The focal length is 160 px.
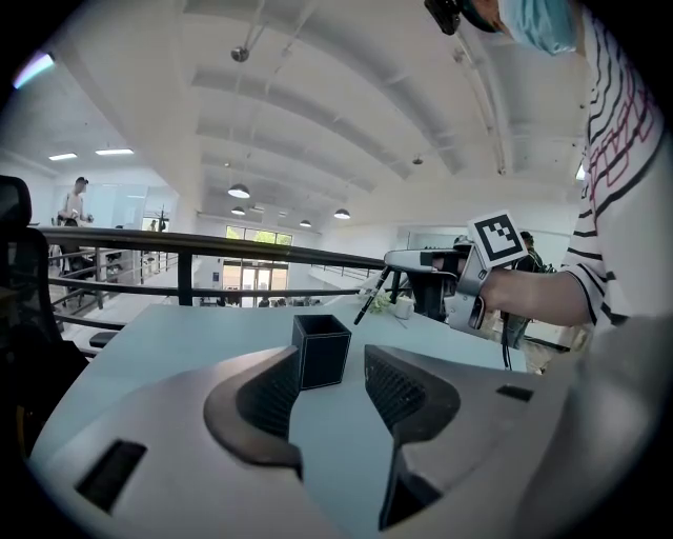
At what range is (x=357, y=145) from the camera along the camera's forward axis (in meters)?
3.349

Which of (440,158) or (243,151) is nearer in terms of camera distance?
(440,158)

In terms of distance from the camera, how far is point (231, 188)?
10.395 feet

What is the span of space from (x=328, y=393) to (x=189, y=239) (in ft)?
2.289

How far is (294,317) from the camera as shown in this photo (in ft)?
1.020

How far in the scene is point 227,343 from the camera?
348mm

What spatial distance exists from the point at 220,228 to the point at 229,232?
417 millimetres

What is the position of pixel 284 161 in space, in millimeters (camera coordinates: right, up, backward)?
(-1566, 3307, -4169)

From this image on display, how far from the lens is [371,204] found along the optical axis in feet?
19.273

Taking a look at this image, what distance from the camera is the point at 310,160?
13.923ft

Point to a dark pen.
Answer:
(372, 295)

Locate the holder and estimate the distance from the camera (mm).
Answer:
[321, 351], 256 mm

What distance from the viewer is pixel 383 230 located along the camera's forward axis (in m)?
5.782

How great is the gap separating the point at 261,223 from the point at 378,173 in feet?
16.654

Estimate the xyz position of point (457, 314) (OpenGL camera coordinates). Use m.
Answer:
(0.162, -0.059, -0.176)

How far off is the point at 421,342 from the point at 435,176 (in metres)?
5.334

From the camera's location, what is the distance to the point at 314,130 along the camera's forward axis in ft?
10.074

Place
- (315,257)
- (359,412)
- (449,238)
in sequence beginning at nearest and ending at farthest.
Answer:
1. (359,412)
2. (315,257)
3. (449,238)

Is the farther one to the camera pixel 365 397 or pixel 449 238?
pixel 449 238
